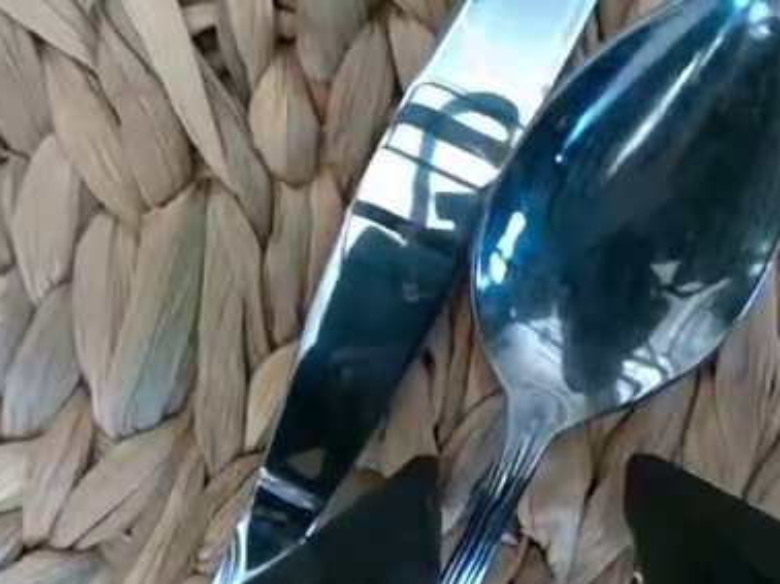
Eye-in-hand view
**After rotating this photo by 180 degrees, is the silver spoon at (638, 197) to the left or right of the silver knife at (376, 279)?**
Left

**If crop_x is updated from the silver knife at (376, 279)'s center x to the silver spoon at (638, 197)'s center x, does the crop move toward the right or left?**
Right

